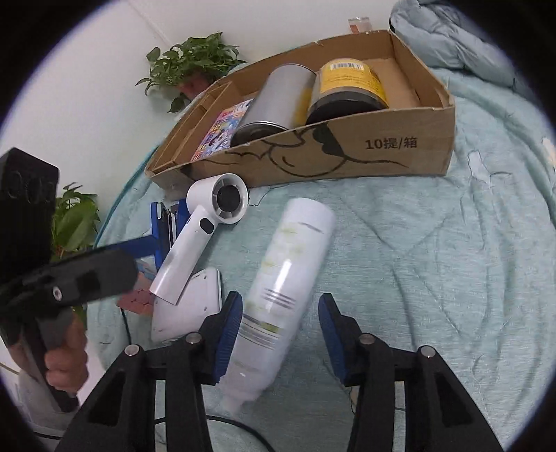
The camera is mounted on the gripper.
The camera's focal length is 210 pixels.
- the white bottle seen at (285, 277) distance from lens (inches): 5.9
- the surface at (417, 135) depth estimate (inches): 5.0
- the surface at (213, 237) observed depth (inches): 9.9
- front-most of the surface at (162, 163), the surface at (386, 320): surface at (386, 320)
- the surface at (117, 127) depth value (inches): 26.2
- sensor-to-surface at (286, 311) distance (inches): 5.7
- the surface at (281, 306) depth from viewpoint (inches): 5.6
